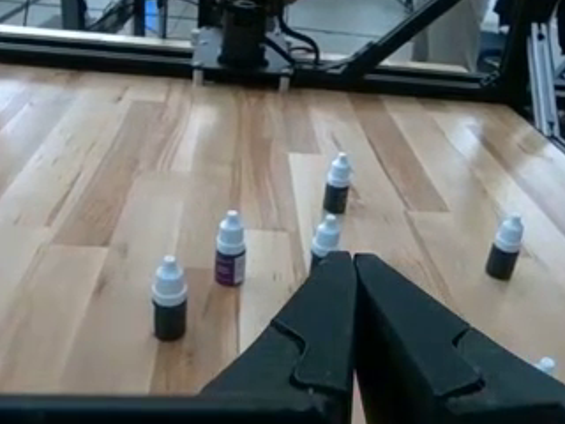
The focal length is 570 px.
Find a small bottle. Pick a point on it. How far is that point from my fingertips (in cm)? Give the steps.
Where the fingertips would meet: at (361, 284), depth ≈ 11.0 cm
Small bottle: at (230, 230), depth ≈ 35.2 cm
Ahead = object depth - fingertip depth = 35.2 - 11.0 = 24.2 cm
Right of the fingertips ≈ -5.8 cm
Down from the fingertips ≈ 0.9 cm
Total distance = √(ahead² + right² + down²) = √(24.2² + (-5.8)² + 0.9²) = 24.9 cm
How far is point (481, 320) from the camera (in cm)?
36.2
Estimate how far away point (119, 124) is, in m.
0.57
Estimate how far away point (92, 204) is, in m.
0.43
